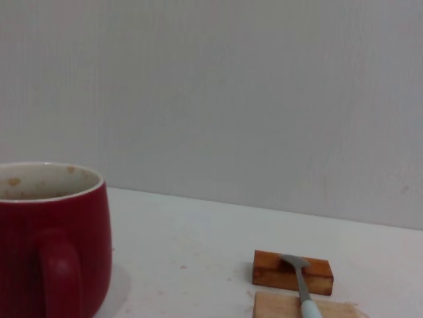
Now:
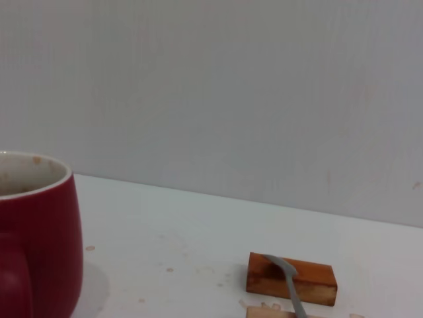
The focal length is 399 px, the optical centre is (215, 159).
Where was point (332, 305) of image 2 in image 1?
[329, 294]
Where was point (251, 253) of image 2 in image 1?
[256, 251]
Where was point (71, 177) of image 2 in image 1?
[104, 183]
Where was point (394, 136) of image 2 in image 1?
[383, 144]
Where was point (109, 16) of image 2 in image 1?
[121, 38]
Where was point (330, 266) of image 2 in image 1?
[326, 261]
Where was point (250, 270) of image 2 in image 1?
[255, 266]
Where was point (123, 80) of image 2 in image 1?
[134, 96]
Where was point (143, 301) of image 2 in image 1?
[162, 292]
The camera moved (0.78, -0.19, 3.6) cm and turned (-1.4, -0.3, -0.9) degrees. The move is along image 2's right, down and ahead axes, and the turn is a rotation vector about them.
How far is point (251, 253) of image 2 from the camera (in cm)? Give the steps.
Match in image 1: (256, 251)
Lens distortion: small
Corrected for the turn = (256, 251) rotated by (1.4, 0.3, 0.9) degrees = (257, 241)
Parallax in y = 241 - 253 = -12 px
Pixels from centre = 241 - 159 = 82 px
Depth = (focal length * move down - pixels from centre * move ahead) / parallax = (399 * (-0.19) - 82 * 3.6) / (-12) = (-75.81 - 295.2) / (-12) = -371.01 / (-12) = 30.9 cm
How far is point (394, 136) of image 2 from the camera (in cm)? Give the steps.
Match in image 1: (383, 144)
Lens distortion: small
Corrected for the turn = (383, 144) rotated by (1.4, 0.3, 0.9) degrees = (386, 137)
Parallax in x = 386 - 394 = -8 px, too small to triangulate
Depth: about 41.3 cm
